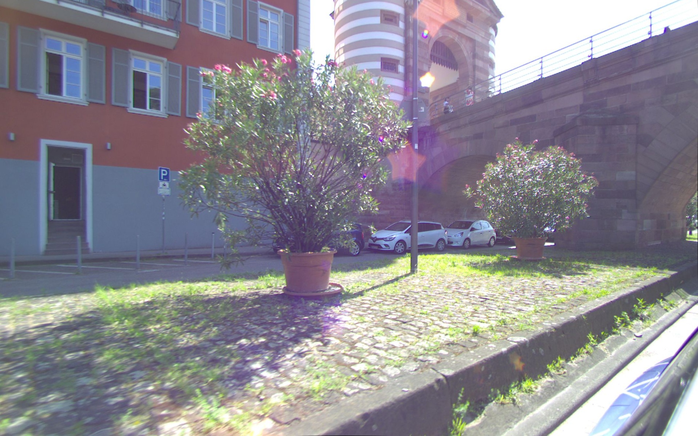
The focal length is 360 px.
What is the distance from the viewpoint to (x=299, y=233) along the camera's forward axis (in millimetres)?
4821

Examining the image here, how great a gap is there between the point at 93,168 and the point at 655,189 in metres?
20.0

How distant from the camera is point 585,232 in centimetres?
1255

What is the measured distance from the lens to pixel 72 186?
17967mm

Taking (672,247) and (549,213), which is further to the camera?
(672,247)

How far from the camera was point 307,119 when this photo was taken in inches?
140

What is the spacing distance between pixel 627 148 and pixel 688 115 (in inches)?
67.6

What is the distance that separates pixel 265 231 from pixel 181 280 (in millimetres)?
4589

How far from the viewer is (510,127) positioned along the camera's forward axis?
16.1m

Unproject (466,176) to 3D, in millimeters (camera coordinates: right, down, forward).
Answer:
(7263, -2112, 21392)

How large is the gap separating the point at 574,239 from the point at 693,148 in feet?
14.8

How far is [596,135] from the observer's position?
40.9 ft

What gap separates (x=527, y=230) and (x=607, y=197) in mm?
5986

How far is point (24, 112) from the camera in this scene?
40.1 ft

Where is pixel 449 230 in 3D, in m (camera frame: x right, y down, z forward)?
(5.51, 0.84, 18.98)

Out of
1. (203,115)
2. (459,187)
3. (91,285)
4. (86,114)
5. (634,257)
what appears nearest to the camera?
(203,115)

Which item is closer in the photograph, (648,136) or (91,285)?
(91,285)

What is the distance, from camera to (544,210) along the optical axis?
27.8 feet

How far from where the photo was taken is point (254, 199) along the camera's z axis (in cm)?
523

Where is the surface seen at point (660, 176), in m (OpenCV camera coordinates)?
(10.49, -1.21, 11.99)

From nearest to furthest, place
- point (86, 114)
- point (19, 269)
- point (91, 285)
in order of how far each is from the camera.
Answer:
1. point (91, 285)
2. point (19, 269)
3. point (86, 114)

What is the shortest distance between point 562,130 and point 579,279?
9.73 meters

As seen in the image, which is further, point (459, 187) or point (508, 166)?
point (459, 187)
